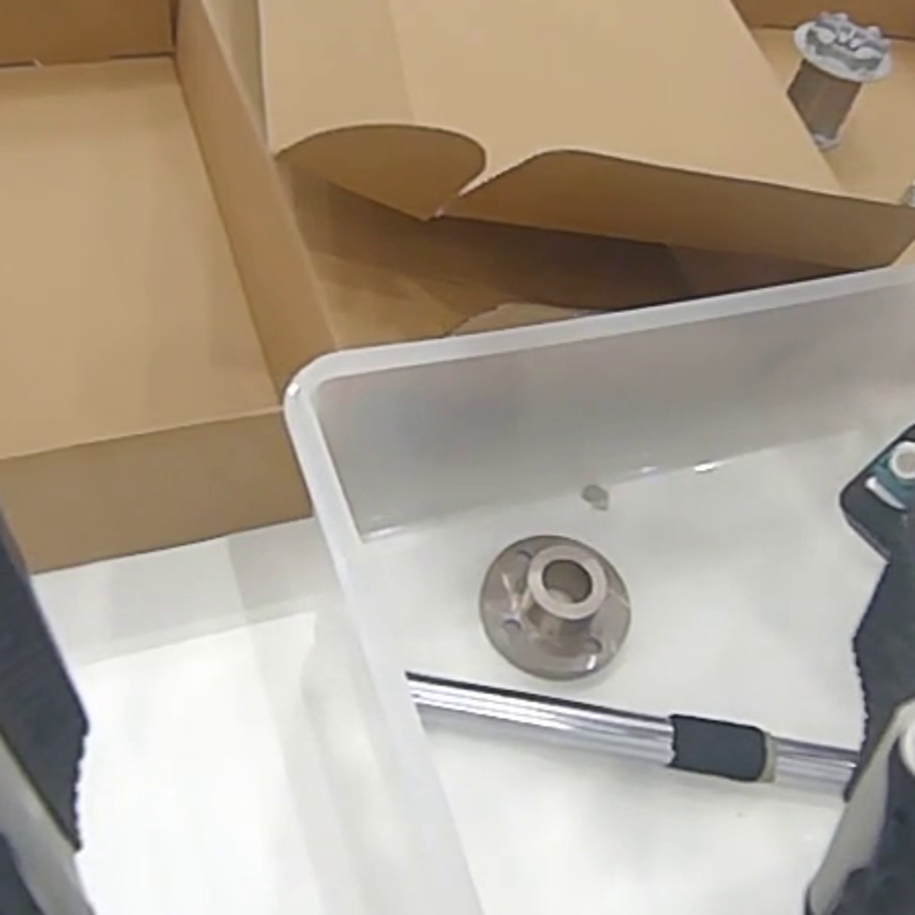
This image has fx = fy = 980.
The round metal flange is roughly 5.8 cm across.
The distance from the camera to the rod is 33.5 cm.
